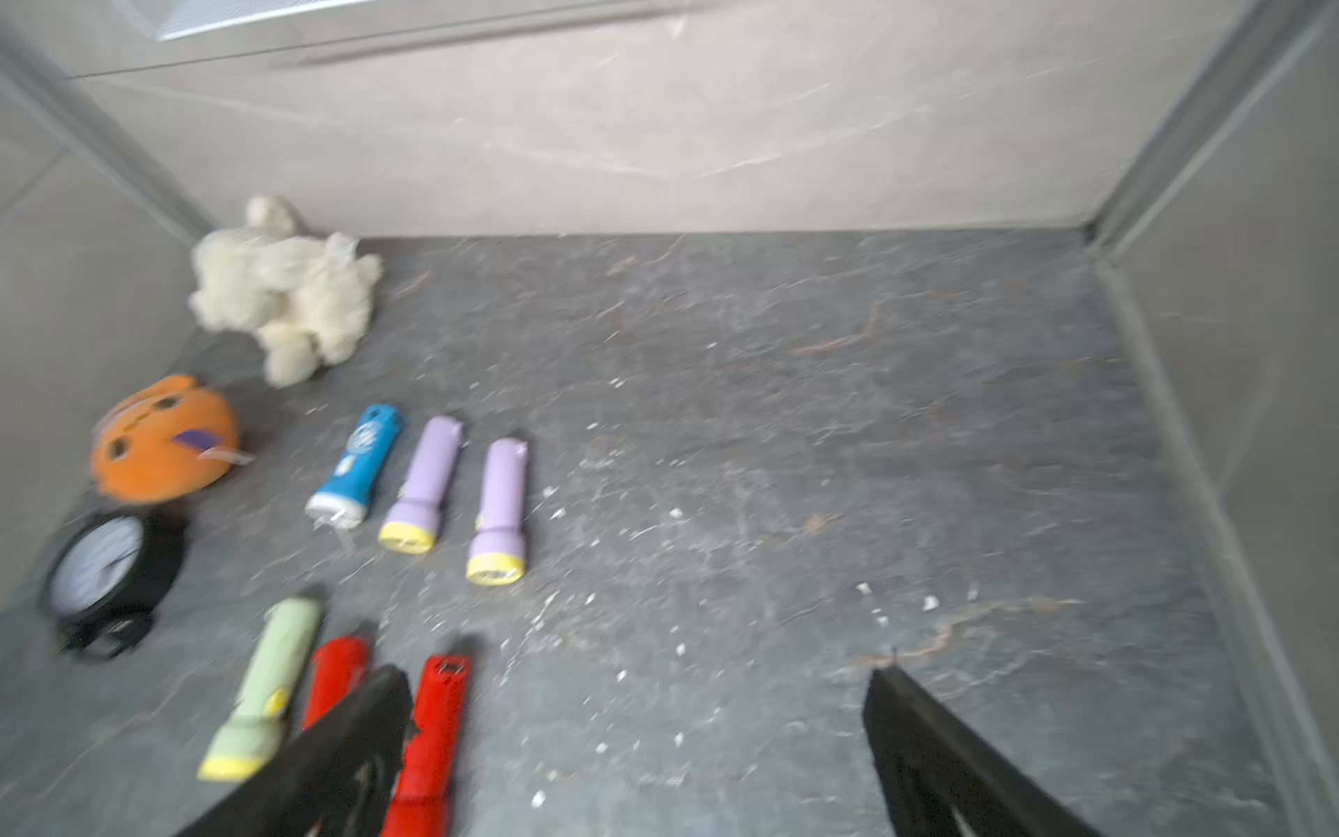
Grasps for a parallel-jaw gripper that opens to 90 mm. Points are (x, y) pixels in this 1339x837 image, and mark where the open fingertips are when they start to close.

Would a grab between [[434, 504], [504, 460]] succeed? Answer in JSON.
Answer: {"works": false, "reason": "finger_hits_object"}

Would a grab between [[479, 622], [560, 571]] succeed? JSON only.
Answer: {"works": false, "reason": "misses"}

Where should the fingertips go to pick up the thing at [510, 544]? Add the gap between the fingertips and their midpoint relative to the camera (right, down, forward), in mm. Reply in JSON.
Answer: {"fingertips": [[469, 536], [547, 501]], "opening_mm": 78, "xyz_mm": [-128, 86, 438]}

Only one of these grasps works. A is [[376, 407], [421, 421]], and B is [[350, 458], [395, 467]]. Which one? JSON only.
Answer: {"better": "B", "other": "off_balance"}

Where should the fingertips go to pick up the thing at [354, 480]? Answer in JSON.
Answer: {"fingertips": [[317, 522], [379, 506]]}

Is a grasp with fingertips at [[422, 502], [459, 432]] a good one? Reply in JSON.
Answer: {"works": false, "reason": "too_narrow"}

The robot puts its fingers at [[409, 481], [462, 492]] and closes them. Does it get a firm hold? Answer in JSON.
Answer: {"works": true}

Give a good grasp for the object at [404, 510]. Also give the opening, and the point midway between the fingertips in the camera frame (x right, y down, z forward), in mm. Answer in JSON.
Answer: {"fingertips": [[396, 492], [465, 514]], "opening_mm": 83, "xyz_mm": [-209, 76, 457]}

